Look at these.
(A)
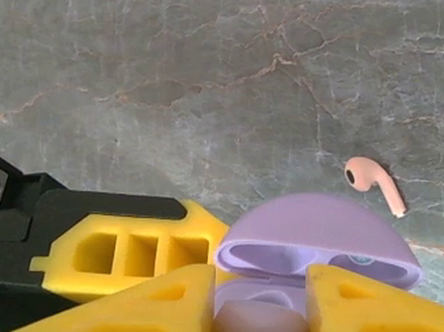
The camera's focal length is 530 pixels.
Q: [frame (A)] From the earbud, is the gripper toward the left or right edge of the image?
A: Left.
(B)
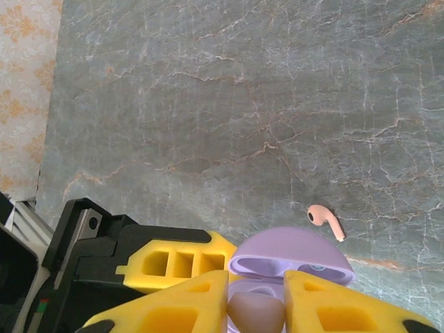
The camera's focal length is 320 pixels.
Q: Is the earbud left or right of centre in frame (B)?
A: Right.
